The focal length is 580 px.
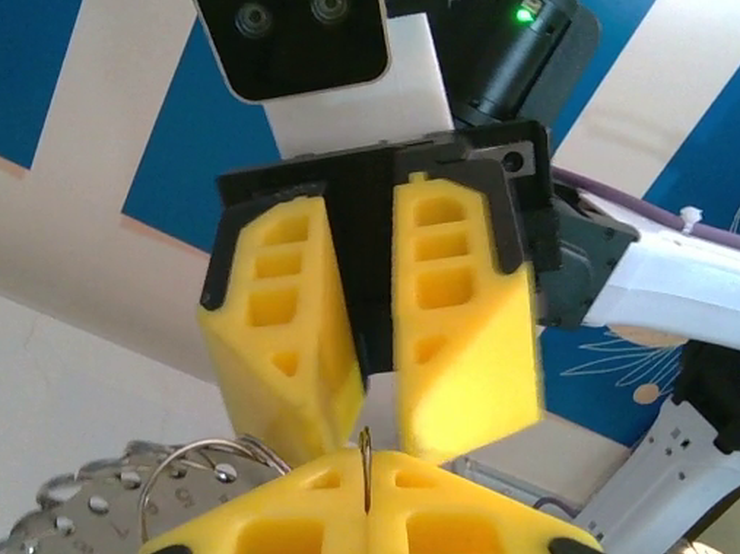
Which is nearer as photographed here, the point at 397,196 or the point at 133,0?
the point at 397,196

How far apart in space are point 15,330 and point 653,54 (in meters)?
0.757

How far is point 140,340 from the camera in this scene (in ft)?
2.472

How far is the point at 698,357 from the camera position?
0.414 meters

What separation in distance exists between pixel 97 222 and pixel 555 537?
72.0cm

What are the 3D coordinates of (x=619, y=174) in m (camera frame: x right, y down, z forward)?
(0.293, -0.121, 0.673)

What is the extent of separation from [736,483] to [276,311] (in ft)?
1.405

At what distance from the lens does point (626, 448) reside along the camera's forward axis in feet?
2.766

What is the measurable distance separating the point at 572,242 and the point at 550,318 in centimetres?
3.6

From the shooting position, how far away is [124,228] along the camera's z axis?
2.261 feet

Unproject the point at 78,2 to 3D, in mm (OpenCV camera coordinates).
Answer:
(-305, -287, 584)

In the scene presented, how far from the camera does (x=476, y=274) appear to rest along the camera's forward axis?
0.109 metres

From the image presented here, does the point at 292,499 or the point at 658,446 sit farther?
the point at 658,446

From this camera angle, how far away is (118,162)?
0.656 metres

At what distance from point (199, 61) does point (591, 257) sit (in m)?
0.503

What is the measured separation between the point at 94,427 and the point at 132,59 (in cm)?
38.9

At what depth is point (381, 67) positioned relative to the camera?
0.476 ft

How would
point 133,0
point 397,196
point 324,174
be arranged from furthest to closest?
point 133,0 → point 324,174 → point 397,196

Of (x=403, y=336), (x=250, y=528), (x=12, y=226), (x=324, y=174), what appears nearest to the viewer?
(x=250, y=528)

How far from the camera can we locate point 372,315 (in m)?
0.169

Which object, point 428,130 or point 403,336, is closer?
point 403,336

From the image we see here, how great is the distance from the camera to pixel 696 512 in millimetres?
429

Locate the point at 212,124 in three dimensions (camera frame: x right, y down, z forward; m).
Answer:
(-0.178, -0.172, 0.641)
